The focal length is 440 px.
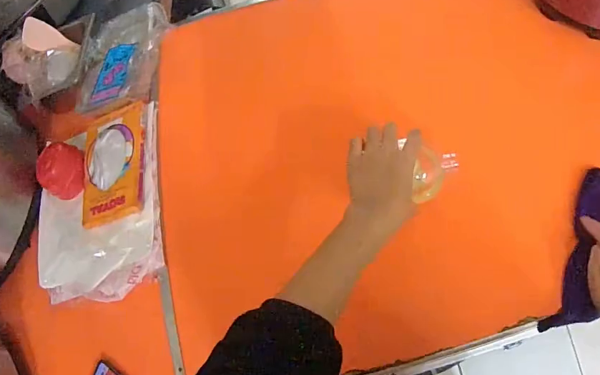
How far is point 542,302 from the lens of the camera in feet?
1.702

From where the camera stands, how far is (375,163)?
0.483m

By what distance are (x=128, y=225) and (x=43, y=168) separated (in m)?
0.205

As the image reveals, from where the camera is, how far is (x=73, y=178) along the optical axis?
0.677m

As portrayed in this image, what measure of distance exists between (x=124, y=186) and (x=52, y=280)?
0.194 meters

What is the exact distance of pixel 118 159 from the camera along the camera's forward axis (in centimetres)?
66.4

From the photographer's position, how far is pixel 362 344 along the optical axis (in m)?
0.523

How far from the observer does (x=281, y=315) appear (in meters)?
0.413

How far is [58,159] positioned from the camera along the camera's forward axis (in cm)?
67.2

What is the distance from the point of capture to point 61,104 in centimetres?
70.3

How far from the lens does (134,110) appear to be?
701 mm

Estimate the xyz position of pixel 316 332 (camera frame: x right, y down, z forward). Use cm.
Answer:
(1.3, 13.9, 40.8)

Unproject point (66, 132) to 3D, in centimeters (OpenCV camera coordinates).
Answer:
(-42.3, -10.6, 70.2)

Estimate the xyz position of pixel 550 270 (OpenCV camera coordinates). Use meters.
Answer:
(0.344, 0.112, 0.530)
